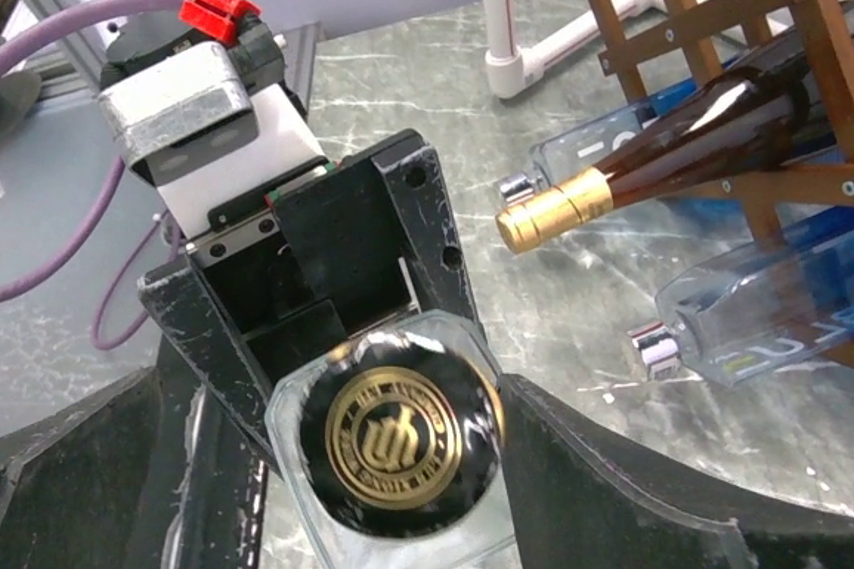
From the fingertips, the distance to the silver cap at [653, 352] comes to 28.7 cm.
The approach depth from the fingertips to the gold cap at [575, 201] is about 20.2 cm.
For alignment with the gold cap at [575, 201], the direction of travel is right.
